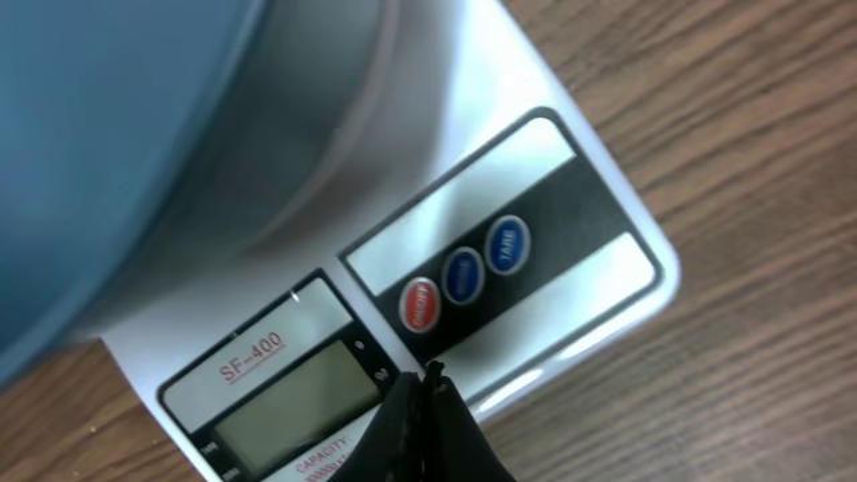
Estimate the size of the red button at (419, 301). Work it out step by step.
Physical size ≈ 1.5 cm
Opposite edges: (419, 277), (419, 332)
Apparent size = 332 - 277 = 55 px
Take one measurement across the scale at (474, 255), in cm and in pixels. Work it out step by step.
Physical size ≈ 15.0 cm
Opposite edges: (150, 410), (584, 119)
Apparent size = √((584 - 150)² + (410 - 119)²) = 523 px
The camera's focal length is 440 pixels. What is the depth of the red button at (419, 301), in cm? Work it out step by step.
Distance = focal length · physical size / apparent size = 440 · 1.5 / 55 = 12.0 cm
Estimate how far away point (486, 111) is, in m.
0.110
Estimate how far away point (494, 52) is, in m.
0.109
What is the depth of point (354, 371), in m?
0.123
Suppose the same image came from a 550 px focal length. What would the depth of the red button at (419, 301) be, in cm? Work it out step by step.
Distance = focal length · physical size / apparent size = 550 · 1.5 / 55 = 15.0 cm
